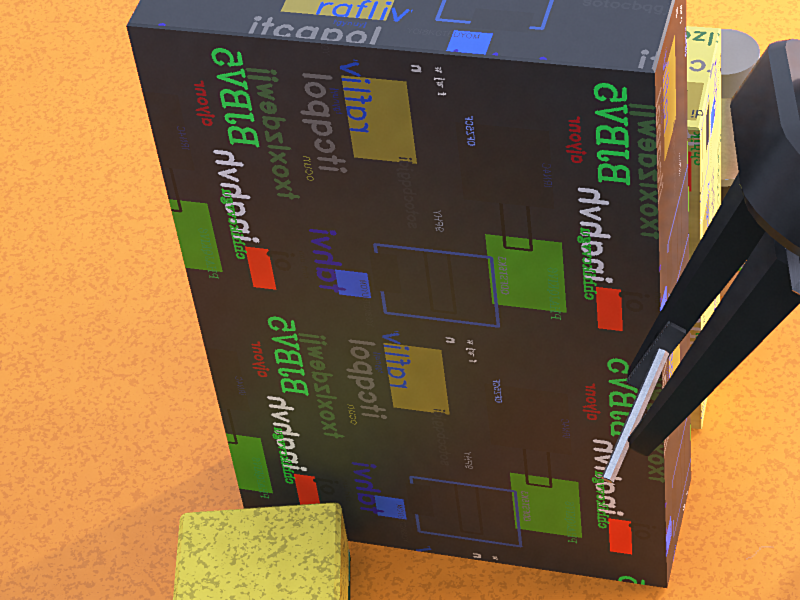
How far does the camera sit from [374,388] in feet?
2.727

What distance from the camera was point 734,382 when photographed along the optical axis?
94.8cm

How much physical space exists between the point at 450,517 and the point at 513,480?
0.041m

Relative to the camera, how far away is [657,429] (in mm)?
701

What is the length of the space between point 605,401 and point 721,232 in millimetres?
107

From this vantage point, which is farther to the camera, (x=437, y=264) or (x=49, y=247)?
(x=49, y=247)

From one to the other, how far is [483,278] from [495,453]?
3.80 inches

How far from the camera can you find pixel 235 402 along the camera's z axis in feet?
2.821

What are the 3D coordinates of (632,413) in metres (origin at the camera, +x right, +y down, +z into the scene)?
(0.078, 0.038, 0.730)

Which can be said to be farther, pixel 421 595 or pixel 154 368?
pixel 154 368

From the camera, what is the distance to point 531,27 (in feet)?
2.309

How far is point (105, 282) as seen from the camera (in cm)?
103.1

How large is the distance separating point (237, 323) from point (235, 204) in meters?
0.064

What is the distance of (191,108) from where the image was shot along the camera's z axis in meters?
0.748

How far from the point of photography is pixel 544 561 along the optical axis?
88.3 cm

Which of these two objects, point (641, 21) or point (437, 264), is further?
point (437, 264)

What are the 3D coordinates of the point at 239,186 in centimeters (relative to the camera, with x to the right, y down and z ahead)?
(-5.7, -4.0, 76.9)
